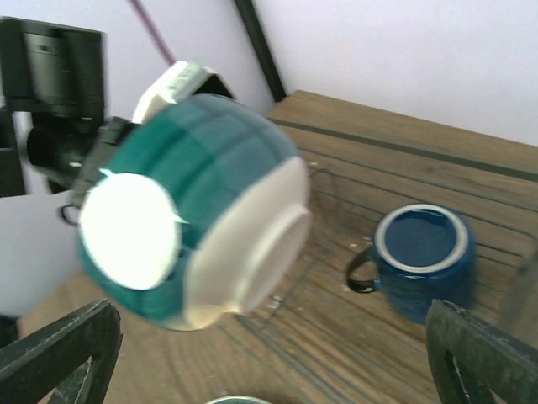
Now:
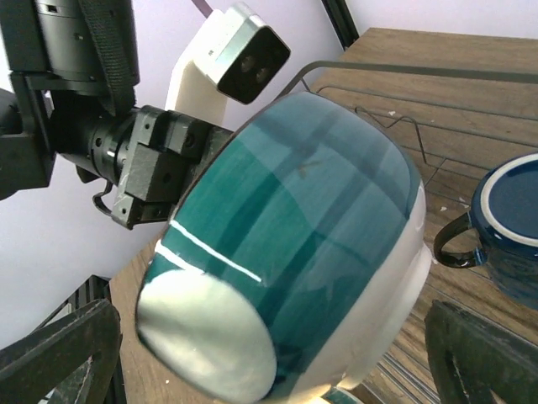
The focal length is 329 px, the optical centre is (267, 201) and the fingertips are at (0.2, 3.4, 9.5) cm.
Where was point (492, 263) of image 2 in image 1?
[385, 287]
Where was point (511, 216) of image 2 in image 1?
[398, 249]
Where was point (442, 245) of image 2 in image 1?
[351, 274]
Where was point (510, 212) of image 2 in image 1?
[398, 246]
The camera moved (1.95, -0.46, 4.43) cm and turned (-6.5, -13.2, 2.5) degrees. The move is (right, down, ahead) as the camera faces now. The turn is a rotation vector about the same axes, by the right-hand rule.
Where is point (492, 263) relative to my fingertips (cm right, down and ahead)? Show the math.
Same point in image 1: (385, 287)
Lens distortion: small
With the camera's turn undone = (385, 287) rotated by (6.5, 13.2, -2.5) degrees = (479, 248)
Shift in y = 248 - 263 = -15 px
Pixels from centre = 248 - 201 = 47 px
Depth = (focal length * move down - pixels from centre * move ahead) / shift = (329 * (-0.46) - 47 * 4.43) / (-15) = (-151.34 - 208.21) / (-15) = -359.55 / (-15) = 24.0 cm
Right of the camera ≈ 16.7 cm
Down from the camera ≈ 4.5 cm
From the fingertips = (right, down, depth) - fingertips = (16.7, 4.5, 24.0) - (0.2, 3.4, 9.5) = (16.5, 1.1, 14.5) cm
Would the fingertips close on that exact spot? no
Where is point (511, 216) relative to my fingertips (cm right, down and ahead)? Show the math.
Same point in image 1: (398, 249)
Lens distortion: small, but there's too little parallax to triangulate reliably
Depth by eye ≈ 20.6 cm
Right of the camera ≈ 15.5 cm
Down from the camera ≈ 0.9 cm
From the fingertips = (right, down, depth) - fingertips = (15.5, 0.9, 20.6) - (0.2, 3.4, 9.5) = (15.3, -2.5, 11.1) cm
Would the fingertips close on that exact spot? no
